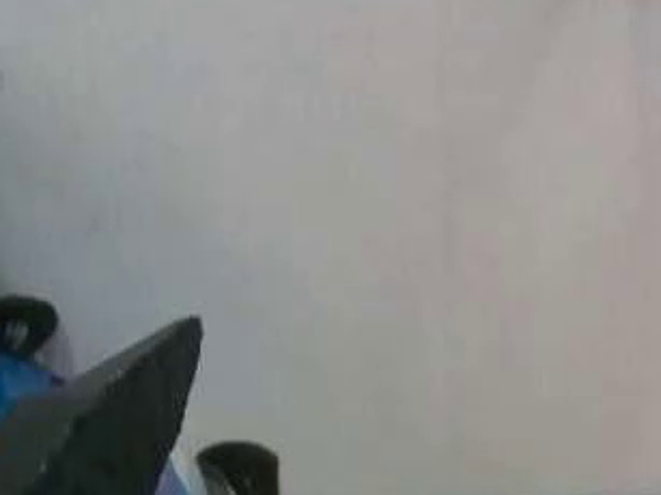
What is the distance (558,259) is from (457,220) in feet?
0.23

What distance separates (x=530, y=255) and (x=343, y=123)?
0.13 m

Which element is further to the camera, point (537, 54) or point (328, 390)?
point (328, 390)

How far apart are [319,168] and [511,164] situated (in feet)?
0.38

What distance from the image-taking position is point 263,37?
41.2 centimetres

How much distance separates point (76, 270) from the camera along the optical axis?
0.48 meters

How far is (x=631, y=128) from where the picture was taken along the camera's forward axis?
403 millimetres

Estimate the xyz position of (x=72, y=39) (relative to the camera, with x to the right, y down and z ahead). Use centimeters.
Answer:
(-14.3, -8.6, 42.6)

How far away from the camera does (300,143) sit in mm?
430

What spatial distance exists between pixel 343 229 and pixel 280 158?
5.0cm

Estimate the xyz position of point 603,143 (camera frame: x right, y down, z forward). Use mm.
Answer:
(164, -47, 407)

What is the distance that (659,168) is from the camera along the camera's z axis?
0.41 meters

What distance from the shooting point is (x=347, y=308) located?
1.524 feet

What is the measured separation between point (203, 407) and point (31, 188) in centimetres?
15.2

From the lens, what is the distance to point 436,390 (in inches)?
18.88

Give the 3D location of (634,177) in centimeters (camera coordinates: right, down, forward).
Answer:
(18.6, -3.3, 41.2)

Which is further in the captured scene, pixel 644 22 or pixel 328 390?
pixel 328 390

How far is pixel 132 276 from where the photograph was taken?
47.5 cm

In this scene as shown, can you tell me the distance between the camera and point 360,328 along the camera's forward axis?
1.537ft

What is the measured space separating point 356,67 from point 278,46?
0.146ft
